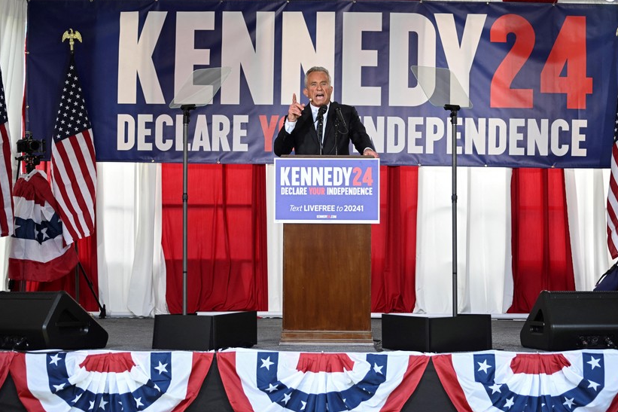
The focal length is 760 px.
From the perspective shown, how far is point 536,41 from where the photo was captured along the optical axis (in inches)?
265

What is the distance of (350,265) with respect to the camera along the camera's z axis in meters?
4.39

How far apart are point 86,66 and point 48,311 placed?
10.7 feet

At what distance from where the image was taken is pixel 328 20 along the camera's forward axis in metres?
6.72

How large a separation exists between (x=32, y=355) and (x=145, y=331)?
176cm

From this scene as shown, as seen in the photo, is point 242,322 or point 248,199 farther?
point 248,199

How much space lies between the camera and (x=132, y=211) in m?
7.20

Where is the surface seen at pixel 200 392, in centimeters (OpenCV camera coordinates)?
(-57, 99, 403)

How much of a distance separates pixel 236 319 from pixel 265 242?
285cm

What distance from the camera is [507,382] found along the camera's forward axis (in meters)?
4.00

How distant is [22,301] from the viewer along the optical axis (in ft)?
14.0

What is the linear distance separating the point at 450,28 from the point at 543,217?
1987 mm

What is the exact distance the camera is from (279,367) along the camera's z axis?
400cm

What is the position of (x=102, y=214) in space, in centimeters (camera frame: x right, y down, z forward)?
(-195, 8, 720)

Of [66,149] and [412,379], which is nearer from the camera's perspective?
[412,379]

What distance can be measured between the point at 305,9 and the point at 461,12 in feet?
4.50

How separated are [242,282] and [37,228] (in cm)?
192

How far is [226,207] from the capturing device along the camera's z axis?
7223 millimetres

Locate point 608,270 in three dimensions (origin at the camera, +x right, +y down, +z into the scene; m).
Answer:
(2.53, 0.55, 6.42)

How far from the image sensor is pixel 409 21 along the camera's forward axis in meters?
6.71

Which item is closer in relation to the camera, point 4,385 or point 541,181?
point 4,385
